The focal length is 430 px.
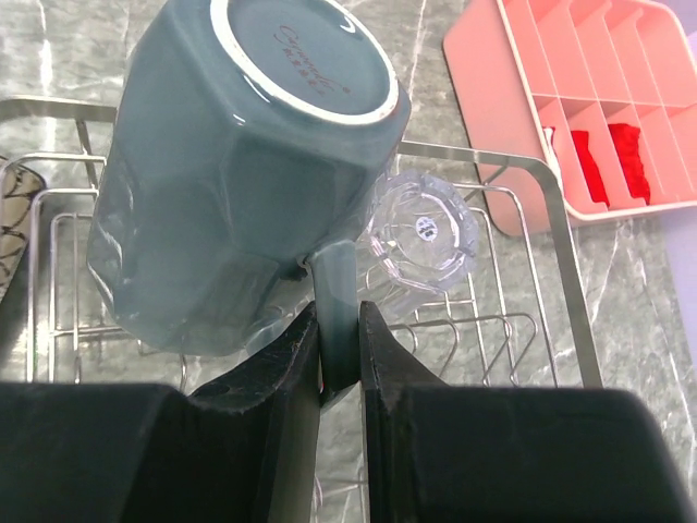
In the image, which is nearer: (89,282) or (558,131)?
(89,282)

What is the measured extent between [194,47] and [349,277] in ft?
0.210

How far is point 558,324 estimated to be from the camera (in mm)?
413

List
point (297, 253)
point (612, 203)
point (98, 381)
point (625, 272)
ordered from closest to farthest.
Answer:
point (297, 253) < point (98, 381) < point (612, 203) < point (625, 272)

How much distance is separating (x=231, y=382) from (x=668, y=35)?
2.061ft

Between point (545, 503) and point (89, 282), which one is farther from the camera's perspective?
point (89, 282)

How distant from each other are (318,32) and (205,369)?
0.224 metres

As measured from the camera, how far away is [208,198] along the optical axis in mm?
92

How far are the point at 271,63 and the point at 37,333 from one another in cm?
23.0

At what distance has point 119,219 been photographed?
0.349 feet

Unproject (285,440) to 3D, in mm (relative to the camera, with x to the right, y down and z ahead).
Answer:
(-12, 30, 70)

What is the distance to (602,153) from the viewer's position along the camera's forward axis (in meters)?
0.406

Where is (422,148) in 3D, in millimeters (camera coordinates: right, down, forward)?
(37, -63, 245)

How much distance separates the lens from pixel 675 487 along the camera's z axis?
31 mm

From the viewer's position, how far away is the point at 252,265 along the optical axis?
0.105 m

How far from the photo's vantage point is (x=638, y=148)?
42.9cm

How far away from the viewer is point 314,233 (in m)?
0.103

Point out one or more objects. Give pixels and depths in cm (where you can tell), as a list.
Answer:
- grey-blue mug [241,163]: 8.6 cm
- clear glass [424,231]
- dish rack [523,163]: 27.6 cm
